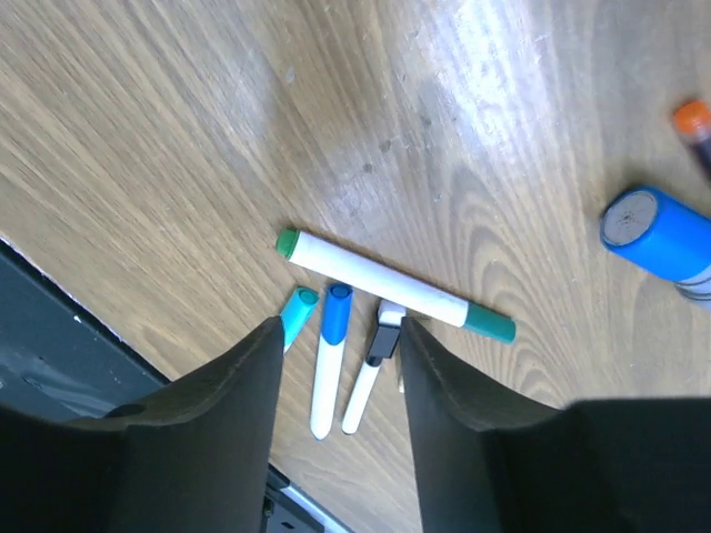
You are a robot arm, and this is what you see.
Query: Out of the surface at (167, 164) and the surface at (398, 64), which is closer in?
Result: the surface at (398, 64)
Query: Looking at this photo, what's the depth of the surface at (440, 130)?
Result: about 6.1 inches
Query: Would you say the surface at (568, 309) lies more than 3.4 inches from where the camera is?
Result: yes
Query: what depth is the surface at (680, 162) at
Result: about 6.4 inches
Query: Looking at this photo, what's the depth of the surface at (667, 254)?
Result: about 6.2 inches
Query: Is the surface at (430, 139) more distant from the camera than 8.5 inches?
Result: no
